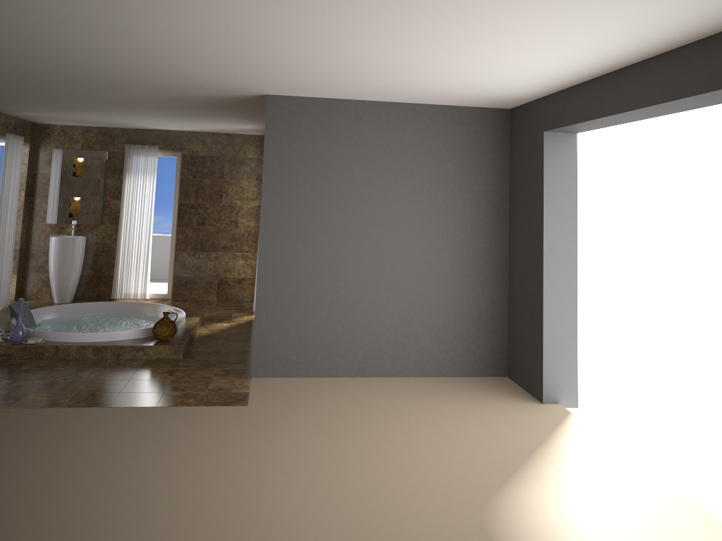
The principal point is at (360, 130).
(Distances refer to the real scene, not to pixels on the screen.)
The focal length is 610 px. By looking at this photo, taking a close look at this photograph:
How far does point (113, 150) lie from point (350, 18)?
692cm

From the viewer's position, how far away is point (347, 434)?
410 cm

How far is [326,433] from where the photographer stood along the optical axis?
4.11m

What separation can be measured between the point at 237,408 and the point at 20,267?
5559 mm

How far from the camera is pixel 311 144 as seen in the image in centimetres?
559

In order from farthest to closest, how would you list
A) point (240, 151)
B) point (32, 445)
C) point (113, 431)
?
point (240, 151) > point (113, 431) > point (32, 445)

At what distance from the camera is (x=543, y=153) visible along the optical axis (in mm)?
5116

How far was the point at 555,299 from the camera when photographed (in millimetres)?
4988

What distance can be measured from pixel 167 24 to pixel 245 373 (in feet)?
11.2

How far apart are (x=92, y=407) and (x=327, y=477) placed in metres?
2.01

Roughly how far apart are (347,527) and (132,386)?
8.79 ft

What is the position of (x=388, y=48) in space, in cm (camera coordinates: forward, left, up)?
(372, -17, 50)

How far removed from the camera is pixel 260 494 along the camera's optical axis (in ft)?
10.6

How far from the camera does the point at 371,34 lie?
3432mm

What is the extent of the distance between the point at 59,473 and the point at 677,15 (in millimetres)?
4051

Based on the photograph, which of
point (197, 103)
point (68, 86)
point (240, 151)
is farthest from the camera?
point (240, 151)

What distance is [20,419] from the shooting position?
4154 millimetres

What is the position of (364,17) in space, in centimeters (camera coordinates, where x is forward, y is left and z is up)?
(312, -2, 58)

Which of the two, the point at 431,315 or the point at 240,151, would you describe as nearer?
the point at 431,315

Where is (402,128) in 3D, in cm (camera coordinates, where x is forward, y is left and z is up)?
(572, -39, 2)

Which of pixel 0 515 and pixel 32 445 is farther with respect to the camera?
pixel 32 445

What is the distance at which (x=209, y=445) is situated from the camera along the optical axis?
3841 mm

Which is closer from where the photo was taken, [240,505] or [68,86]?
[240,505]
